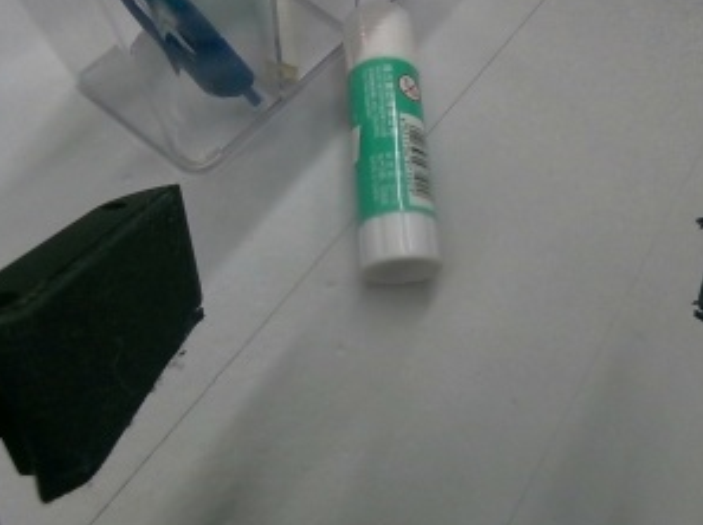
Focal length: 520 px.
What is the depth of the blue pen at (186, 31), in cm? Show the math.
Physical span ≈ 1.5 cm
Edge pixels: (164, 51), (204, 17)
Span in the image = √((204 − 164)² + (51 − 17)²) = 52 px
Distance = focal length × physical span / span in the image = 520 × 1.5 / 52 = 15.0 cm
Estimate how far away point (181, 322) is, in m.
0.082
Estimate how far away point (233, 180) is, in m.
0.172
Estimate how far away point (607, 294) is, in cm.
17.7
